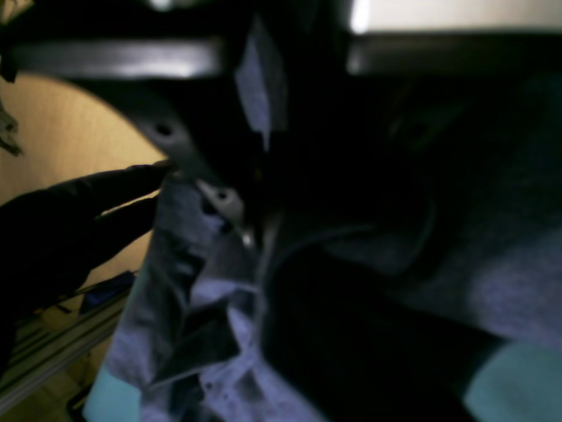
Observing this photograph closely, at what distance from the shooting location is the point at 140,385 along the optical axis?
321 mm

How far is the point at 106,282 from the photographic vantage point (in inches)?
33.60

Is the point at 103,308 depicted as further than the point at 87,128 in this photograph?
No

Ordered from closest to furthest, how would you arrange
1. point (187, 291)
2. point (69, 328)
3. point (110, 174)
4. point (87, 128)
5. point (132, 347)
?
point (187, 291) → point (132, 347) → point (69, 328) → point (110, 174) → point (87, 128)

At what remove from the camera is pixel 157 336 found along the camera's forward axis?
281mm

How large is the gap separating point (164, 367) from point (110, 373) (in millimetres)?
164

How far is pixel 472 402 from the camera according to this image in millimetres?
180

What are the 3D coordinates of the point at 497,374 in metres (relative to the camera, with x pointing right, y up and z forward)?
(0.117, -0.088, 0.168)

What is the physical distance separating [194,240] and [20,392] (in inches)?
27.14

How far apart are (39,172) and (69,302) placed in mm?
1289

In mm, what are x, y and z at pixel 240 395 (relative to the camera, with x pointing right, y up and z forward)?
(-30, -137, 234)

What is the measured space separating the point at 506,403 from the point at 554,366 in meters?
0.04

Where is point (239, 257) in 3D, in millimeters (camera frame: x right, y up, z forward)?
(-23, -26, 163)

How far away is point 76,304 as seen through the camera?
2.625ft

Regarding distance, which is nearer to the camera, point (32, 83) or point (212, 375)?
point (212, 375)

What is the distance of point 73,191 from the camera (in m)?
0.91

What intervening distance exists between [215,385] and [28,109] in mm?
1931

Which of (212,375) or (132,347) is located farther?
(132,347)

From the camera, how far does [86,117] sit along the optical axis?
1.44m

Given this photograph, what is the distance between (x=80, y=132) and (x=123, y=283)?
982 mm

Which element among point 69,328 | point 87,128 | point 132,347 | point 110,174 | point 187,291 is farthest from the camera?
point 87,128

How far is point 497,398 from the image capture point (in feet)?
0.56

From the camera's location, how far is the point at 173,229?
8.92 inches
